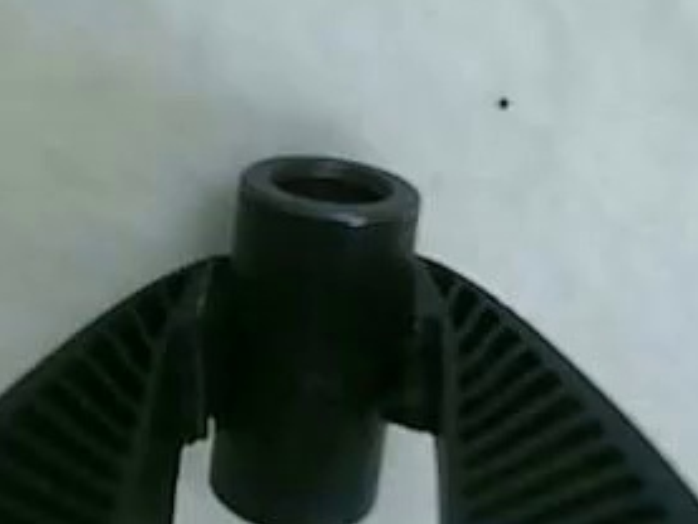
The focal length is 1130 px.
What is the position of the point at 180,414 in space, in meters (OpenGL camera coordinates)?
(-0.016, -0.015, -0.113)

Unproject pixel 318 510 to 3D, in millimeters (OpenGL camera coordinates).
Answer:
(-3, -25, -119)

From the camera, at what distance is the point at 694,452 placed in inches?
5.15

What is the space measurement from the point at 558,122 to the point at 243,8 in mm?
34

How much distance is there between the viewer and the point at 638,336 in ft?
0.412

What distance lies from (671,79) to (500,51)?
1.8cm

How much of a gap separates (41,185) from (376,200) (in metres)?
0.035

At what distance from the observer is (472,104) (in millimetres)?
116

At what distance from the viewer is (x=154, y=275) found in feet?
0.401

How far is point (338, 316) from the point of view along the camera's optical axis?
0.110 meters

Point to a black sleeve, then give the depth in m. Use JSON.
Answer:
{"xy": [313, 409], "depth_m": 0.114}

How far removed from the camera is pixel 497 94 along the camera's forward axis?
115 mm

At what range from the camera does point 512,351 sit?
0.108 metres

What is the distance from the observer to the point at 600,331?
125 mm
